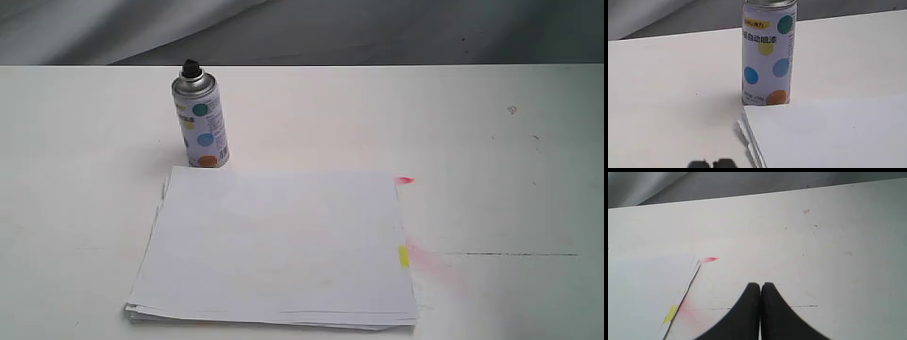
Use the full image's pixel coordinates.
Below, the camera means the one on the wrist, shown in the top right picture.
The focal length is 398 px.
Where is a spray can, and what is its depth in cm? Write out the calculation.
Pixel: (768, 50)
Endpoints: (742, 36), (793, 36)
Size in pixels = 793 - 742 = 51 px
Actual size ≈ 5.7 cm
Distance from the camera = focal length · actual size / size in pixels = 398 · 5.7 / 51 = 44.5 cm
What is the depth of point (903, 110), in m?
0.458
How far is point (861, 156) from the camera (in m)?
0.393
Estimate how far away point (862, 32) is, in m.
0.668
